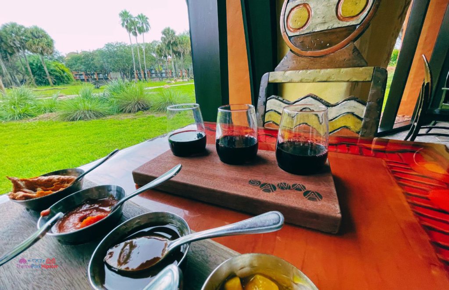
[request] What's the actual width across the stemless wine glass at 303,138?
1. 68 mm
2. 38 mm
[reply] 1.
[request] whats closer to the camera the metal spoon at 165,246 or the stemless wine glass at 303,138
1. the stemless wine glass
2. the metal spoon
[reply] 2.
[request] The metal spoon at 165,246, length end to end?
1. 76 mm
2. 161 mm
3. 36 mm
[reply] 2.
